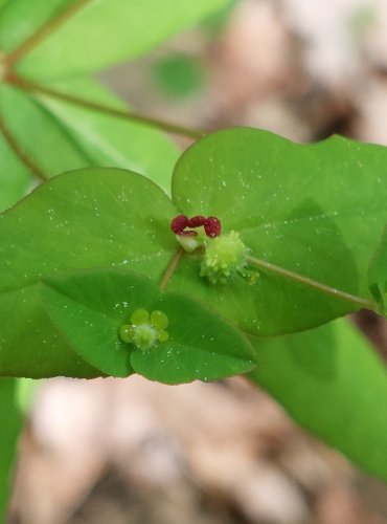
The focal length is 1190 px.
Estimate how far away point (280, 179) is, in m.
0.086
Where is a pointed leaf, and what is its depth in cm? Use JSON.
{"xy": [112, 133], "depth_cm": 12.3}
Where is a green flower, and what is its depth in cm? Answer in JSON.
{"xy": [223, 258], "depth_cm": 8.2}
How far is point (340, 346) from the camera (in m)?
0.110
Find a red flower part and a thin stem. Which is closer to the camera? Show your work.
Red flower part: at (196, 222), depth ≈ 8.3 cm
Thin stem: at (105, 108), depth ≈ 10.6 cm
Depths: 8.3 < 10.6
Answer: red flower part
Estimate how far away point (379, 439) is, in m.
0.108
